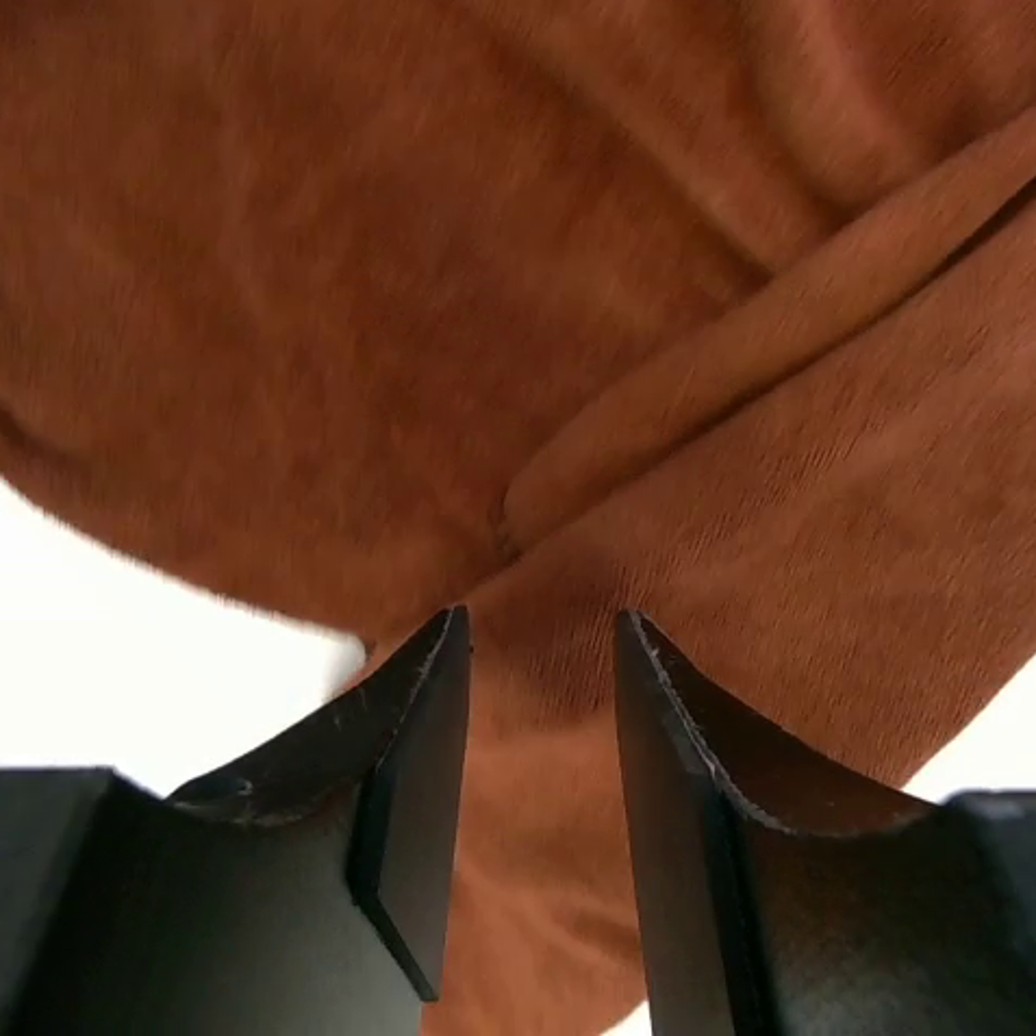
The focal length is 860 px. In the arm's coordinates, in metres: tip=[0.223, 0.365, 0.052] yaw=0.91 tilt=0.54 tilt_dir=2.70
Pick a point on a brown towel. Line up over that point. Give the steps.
Brown towel: pixel (782, 324)
Going straight down, the gripper lands at: (556, 579)
Gap right in the image ≈ 0.040 m
Gap up in the image ≈ 0.051 m
Image right, in the arm's axes = (cos(yaw), sin(yaw)) = (cos(0.91), sin(0.91)) = (0.614, 0.790)
Image up, in the arm's axes = (-sin(yaw), cos(yaw)) = (-0.790, 0.614)
Move = gap right × image right + gap up × image up = 0.040 × (0.614, 0.790) + 0.051 × (-0.790, 0.614) = (-0.016, 0.063) m
Goal = tip + move = (0.223, 0.365) + (-0.016, 0.063) = (0.207, 0.428) m
Length of the move = √((-0.016)² + 0.063²) = 0.065 m
Lined up before moving (within 0.02 m)? 0.065 ≥ 0.02, so no
